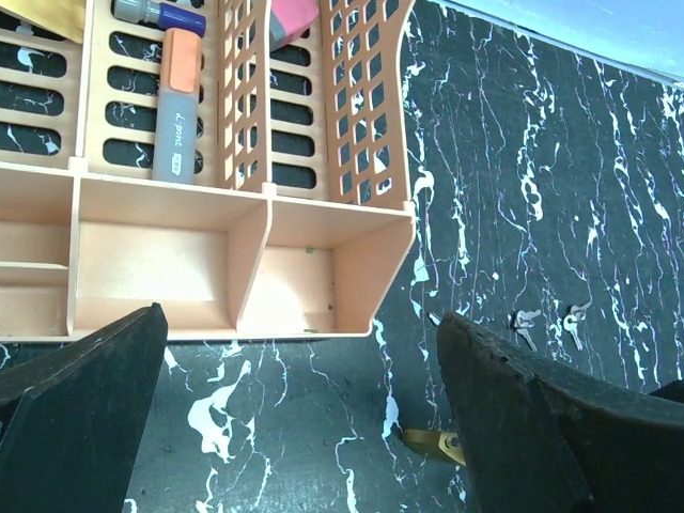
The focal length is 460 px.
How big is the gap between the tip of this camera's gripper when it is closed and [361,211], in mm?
101

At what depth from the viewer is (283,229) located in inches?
10.36

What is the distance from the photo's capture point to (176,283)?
0.247 m

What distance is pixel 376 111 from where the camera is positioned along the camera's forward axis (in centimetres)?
28.0

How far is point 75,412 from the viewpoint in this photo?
88 mm

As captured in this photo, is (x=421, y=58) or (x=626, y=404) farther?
(x=421, y=58)

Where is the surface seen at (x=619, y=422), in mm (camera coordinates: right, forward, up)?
(38, 66, -23)

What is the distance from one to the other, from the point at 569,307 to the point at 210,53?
0.374m

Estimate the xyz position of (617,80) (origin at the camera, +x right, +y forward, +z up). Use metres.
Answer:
(0.322, 0.567, 0.206)

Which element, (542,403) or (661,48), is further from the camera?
(661,48)

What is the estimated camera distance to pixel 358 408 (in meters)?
0.311

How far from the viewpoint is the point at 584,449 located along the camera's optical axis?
0.242 feet

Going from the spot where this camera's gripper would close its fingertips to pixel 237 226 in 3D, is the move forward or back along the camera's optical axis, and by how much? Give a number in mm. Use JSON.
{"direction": "forward", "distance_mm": 97}

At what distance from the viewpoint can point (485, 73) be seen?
17.71 inches

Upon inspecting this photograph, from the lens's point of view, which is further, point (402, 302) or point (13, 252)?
point (402, 302)

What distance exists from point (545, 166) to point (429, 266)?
190 millimetres

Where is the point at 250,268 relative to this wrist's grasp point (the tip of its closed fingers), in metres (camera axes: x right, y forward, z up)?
(-0.030, 0.075, 0.013)

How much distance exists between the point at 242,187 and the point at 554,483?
20.3 cm

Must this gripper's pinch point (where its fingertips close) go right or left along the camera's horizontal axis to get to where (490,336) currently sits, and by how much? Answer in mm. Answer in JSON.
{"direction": "right", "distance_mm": 51}

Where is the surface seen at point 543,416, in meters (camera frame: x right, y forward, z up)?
(0.036, 0.086, -0.029)

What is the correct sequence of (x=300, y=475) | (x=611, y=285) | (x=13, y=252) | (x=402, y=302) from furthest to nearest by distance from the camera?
(x=611, y=285), (x=402, y=302), (x=300, y=475), (x=13, y=252)

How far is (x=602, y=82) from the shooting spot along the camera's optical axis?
55.0cm

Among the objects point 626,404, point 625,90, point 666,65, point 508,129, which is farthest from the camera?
point 666,65

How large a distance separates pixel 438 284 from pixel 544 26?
12.99 inches

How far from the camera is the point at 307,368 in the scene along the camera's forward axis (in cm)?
29.8

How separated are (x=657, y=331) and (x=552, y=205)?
186 mm

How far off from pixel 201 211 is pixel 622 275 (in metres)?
0.448
